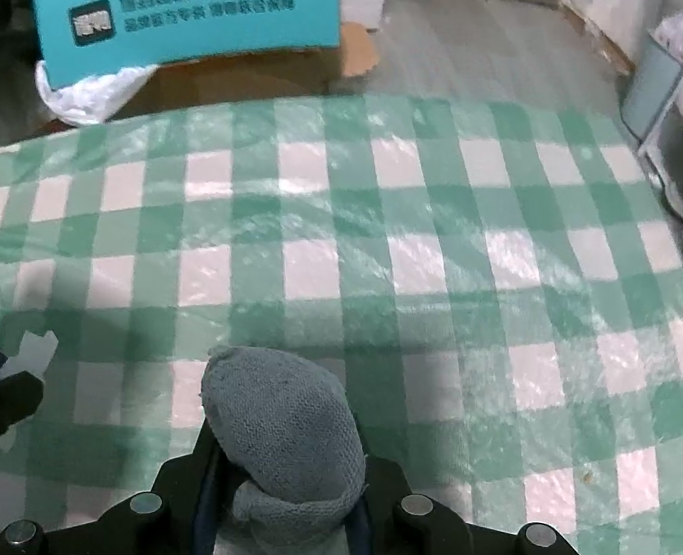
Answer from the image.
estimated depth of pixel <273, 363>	10 centimeters
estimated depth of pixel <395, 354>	21 centimeters
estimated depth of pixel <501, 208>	25 centimeters
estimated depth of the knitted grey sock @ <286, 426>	9 centimeters
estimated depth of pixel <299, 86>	51 centimeters
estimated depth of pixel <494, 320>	22 centimeters
